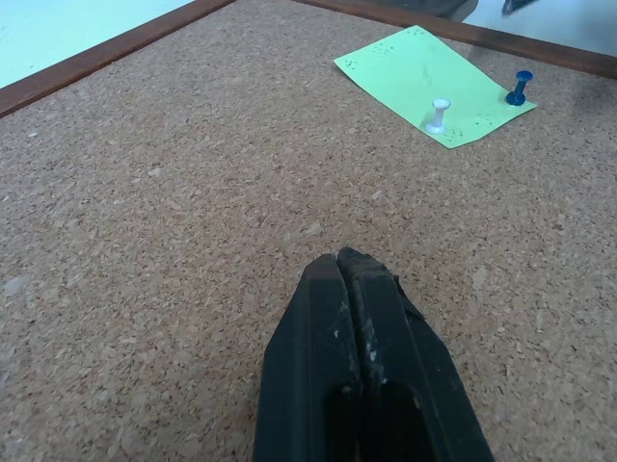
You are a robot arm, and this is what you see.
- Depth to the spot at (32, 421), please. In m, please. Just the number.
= 0.082
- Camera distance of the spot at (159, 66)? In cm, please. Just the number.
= 18.0
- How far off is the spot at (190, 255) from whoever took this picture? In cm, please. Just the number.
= 11.0
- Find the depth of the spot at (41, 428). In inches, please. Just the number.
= 3.2
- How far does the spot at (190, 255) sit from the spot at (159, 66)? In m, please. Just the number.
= 0.118
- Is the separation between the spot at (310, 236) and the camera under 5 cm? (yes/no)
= no
